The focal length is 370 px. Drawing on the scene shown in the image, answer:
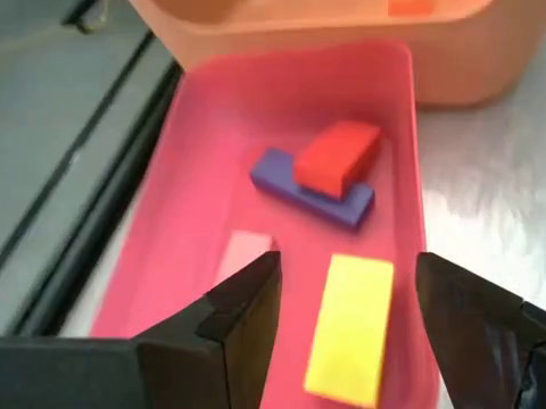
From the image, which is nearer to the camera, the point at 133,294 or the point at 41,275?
the point at 133,294

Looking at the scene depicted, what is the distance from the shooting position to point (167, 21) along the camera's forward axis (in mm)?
218

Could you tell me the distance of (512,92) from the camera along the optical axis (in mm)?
228

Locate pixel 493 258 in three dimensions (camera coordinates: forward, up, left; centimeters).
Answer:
(18.0, -2.8, -11.3)

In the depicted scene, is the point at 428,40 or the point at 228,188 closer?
the point at 428,40

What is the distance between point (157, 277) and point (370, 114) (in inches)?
6.14

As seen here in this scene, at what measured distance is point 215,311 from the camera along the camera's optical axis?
7.1 centimetres

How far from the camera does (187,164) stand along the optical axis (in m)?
0.204

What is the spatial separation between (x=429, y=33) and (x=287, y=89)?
3.33 inches

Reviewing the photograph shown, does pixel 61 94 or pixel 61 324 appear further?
pixel 61 94

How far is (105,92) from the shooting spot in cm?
185.4

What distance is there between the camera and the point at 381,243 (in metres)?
0.200

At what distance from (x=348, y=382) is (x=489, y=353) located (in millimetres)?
84

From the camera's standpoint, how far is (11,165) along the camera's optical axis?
171.8 centimetres

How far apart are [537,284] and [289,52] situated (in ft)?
0.574

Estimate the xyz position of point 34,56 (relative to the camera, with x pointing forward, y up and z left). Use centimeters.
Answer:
(219.1, 83.7, 133.7)

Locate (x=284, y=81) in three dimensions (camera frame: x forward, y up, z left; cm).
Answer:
(21.9, 7.3, -0.8)

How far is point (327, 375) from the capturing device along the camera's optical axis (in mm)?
142

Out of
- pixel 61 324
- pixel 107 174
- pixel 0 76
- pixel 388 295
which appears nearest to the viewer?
pixel 388 295

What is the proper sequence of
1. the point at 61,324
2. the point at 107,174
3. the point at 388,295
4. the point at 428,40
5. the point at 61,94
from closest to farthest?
the point at 388,295
the point at 428,40
the point at 61,324
the point at 107,174
the point at 61,94

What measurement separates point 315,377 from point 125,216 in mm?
175

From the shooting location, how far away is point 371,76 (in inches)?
8.09

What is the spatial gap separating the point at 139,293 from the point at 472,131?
210 mm
